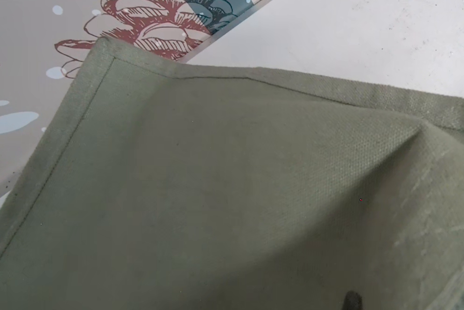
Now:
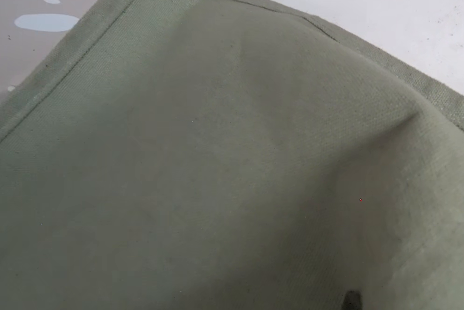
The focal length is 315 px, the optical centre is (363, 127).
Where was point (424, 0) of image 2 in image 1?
[372, 9]
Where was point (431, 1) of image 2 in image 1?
[379, 8]
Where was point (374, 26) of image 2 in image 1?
[328, 48]
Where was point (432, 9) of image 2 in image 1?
[382, 16]
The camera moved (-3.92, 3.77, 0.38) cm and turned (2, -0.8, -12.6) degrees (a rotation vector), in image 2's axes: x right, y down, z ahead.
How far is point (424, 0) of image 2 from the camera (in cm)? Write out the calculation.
Match in image 1: (372, 9)
Lens distortion: small, but non-square pixels can throw off triangulation
Depth ≈ 49.0 cm
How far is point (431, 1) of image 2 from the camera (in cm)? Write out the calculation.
Match in image 1: (379, 8)
Lens distortion: small, but non-square pixels can throw off triangulation
Depth ≈ 49.0 cm
